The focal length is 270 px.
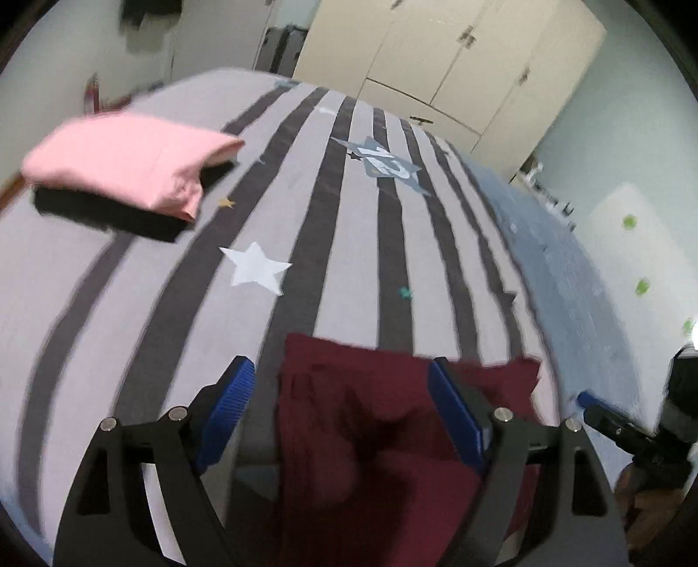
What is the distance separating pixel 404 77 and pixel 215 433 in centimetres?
164.0

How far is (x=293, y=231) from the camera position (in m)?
0.30

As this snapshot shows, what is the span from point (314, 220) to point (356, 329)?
150 millimetres

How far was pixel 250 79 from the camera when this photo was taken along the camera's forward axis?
0.64 m

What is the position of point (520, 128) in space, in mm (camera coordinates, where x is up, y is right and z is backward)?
(1005, 1139, -1227)

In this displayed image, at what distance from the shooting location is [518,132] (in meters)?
1.25

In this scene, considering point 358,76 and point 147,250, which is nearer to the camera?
point 147,250

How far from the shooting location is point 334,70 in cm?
112.3

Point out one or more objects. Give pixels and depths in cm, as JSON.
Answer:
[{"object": "striped bedcover", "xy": [349, 244], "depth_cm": 32.3}, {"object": "folded pink garment", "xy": [127, 170], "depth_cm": 19.0}, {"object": "dark red garment", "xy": [362, 436], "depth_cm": 18.0}]

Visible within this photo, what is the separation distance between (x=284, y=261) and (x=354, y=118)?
1.879 feet

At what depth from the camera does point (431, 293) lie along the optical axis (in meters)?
0.32

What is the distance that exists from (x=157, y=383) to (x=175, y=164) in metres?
0.21

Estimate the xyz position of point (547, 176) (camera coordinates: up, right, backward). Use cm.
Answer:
(83.0, 155.7, -148.2)

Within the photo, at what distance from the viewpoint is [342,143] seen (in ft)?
1.66

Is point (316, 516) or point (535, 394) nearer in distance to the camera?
point (316, 516)

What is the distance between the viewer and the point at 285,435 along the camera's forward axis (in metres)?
0.17

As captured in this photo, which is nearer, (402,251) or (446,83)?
(402,251)

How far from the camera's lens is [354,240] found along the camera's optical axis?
1.088 ft
